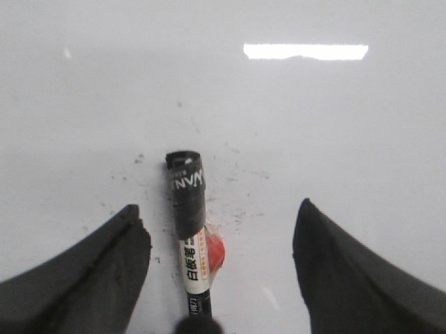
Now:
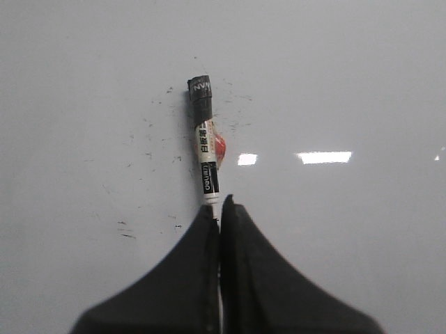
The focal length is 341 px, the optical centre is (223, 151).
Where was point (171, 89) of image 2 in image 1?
[141, 157]
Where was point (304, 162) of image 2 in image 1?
hidden
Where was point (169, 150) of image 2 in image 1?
hidden
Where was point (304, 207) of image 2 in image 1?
hidden
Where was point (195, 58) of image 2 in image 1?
[180, 108]
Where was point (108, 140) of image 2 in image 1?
[49, 231]
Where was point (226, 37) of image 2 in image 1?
[233, 72]
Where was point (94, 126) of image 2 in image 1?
[26, 212]
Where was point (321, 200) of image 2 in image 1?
hidden
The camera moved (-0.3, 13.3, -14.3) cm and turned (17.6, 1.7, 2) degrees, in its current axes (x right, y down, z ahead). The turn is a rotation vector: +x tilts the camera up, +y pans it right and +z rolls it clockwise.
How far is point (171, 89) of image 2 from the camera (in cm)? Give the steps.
Match in image 1: (141, 157)
Lens distortion: small
Corrected for the turn = (141, 157) rotated by (-17.6, -1.7, -2) degrees = (127, 270)
Parallax in y = 270 - 89 = 181 px
Pixels from centre = 270 - 151 = 119 px
Depth = (focal length * move down - pixels from centre * move ahead) / parallax = (341 * 13.3 - 119 * (-14.3)) / 181 = (4535.3 - (-1701.7)) / 181 = 6237 / 181 = 34.5 cm
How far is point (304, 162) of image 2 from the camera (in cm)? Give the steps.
Match in image 1: hidden, so can't triangulate
Depth by eye ~ 34.1 cm
